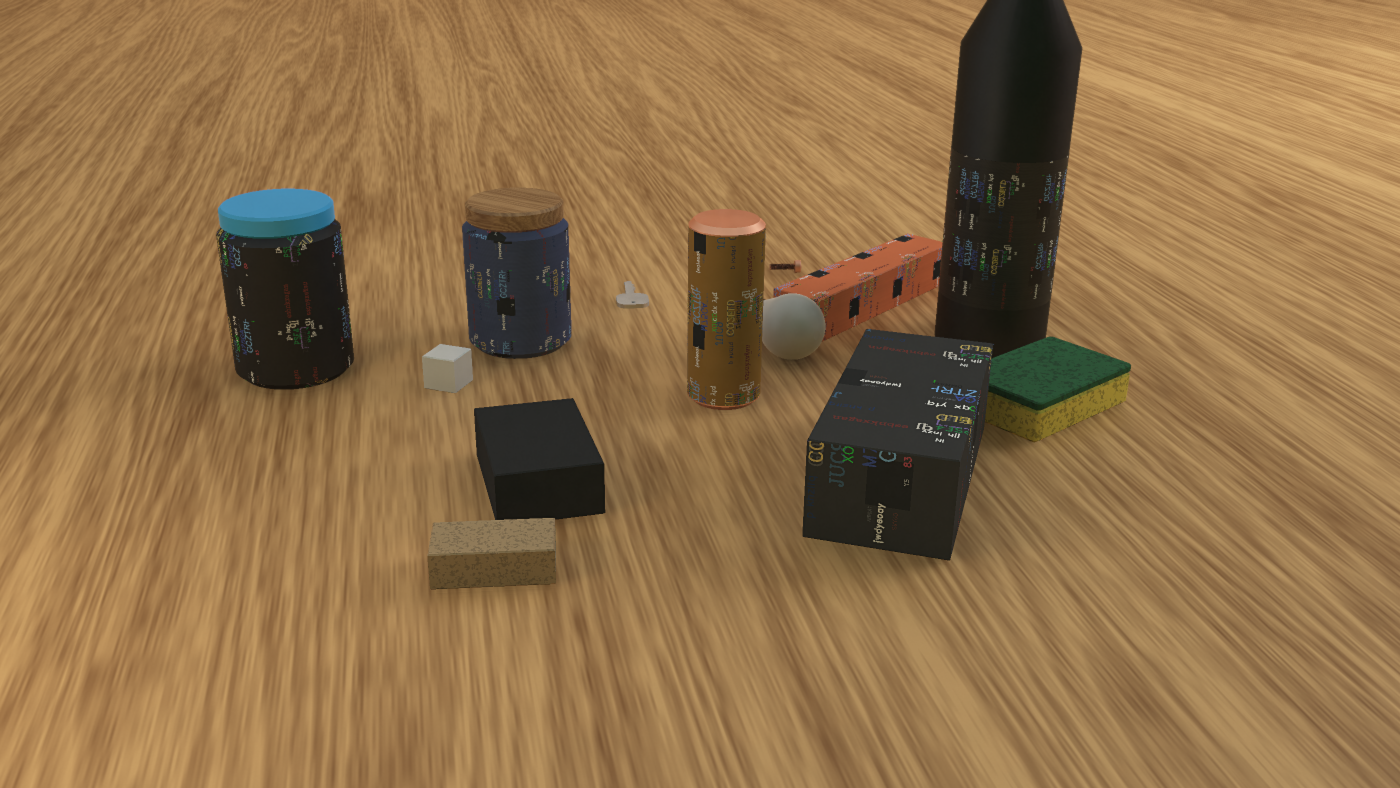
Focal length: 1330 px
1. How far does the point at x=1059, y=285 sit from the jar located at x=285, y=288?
66.8 centimetres
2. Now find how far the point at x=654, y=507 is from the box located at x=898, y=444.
15.8 centimetres
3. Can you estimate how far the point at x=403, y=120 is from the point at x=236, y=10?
109.1 centimetres
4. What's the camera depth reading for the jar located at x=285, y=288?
93.3 centimetres
